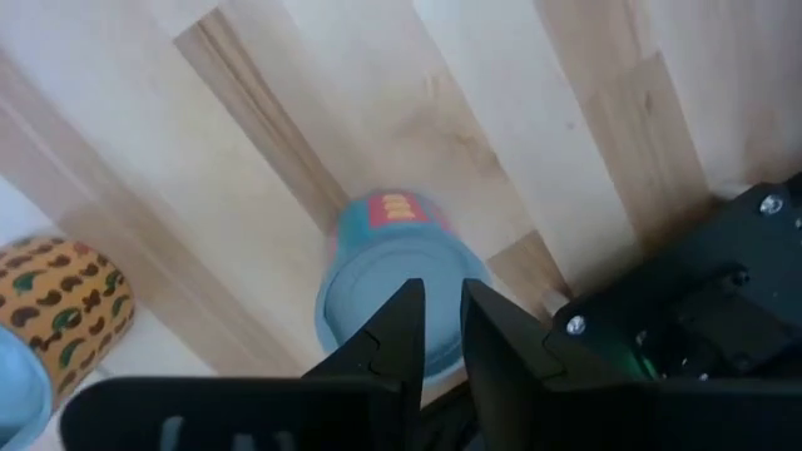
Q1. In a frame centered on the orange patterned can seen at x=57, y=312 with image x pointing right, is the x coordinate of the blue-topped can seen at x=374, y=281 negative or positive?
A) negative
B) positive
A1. B

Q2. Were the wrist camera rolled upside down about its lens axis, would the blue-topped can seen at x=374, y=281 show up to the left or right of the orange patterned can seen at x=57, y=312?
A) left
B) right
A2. A

